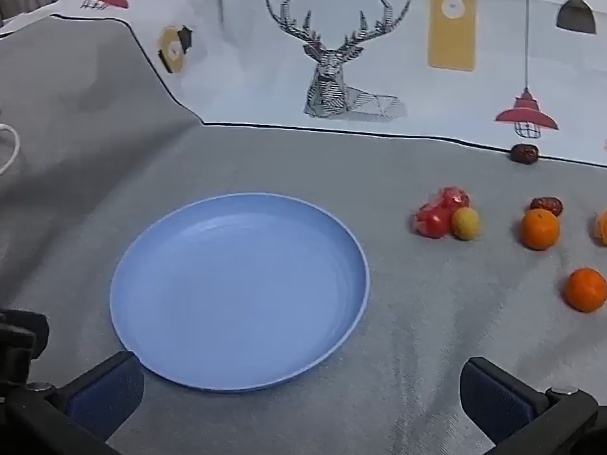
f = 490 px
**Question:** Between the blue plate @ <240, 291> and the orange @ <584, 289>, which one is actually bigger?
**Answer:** The blue plate

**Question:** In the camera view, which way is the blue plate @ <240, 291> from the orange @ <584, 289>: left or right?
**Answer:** Left

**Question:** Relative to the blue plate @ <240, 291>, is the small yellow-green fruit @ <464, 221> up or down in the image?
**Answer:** Up

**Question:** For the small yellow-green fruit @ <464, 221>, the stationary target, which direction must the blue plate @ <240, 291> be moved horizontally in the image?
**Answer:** Right

